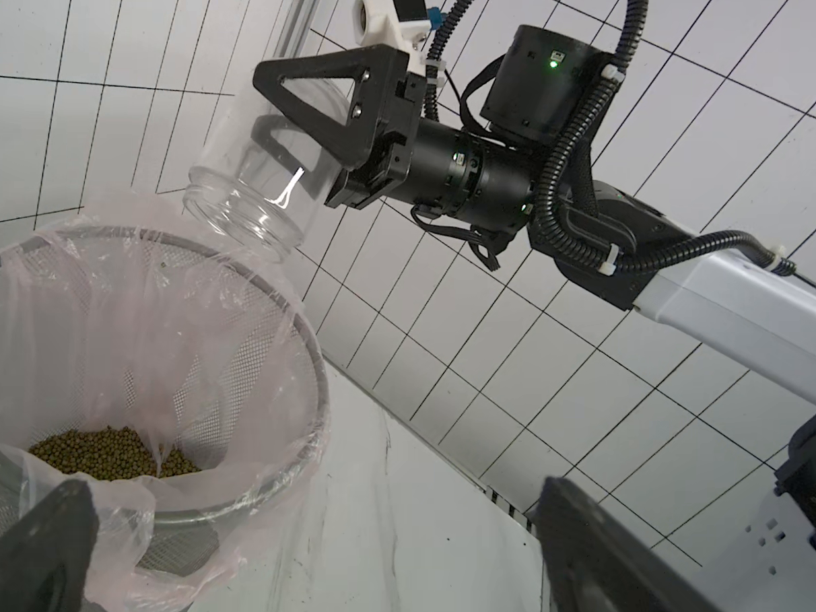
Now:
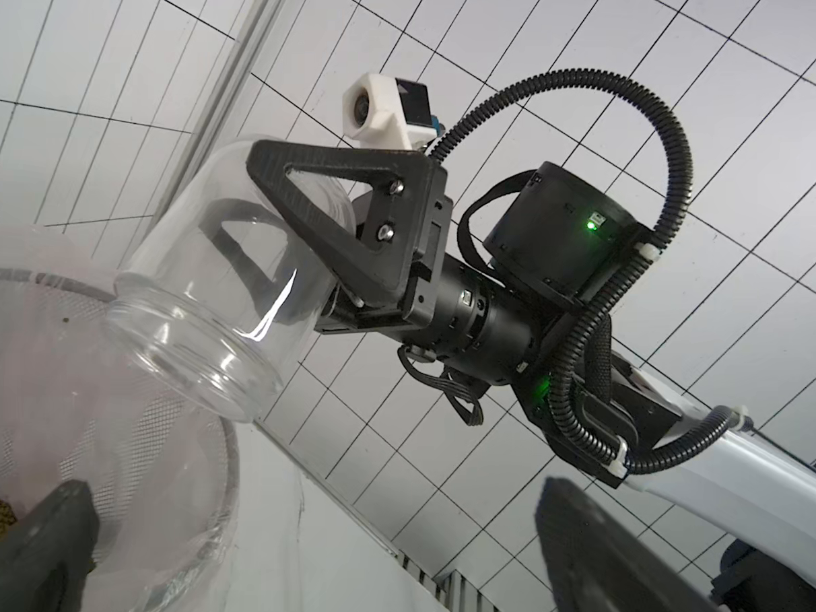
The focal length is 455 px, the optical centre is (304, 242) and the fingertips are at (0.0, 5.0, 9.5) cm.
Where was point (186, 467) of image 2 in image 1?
[281, 389]
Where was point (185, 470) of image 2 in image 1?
[280, 392]
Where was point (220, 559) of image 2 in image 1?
[318, 461]
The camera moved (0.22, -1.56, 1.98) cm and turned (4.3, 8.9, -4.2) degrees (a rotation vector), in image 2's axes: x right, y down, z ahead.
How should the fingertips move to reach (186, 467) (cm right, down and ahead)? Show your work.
In image 1: (281, 389)
Lens distortion: small, but non-square pixels can throw off triangulation
Depth ≈ 30.2 cm
Right of the camera ≈ -7.9 cm
Down from the camera ≈ 14.1 cm
Offset = (right, down, depth) - fingertips = (-7.9, 14.1, 30.2) - (0.0, 5.0, 9.5) = (-7.9, 9.1, 20.7) cm
Between the fingers? no
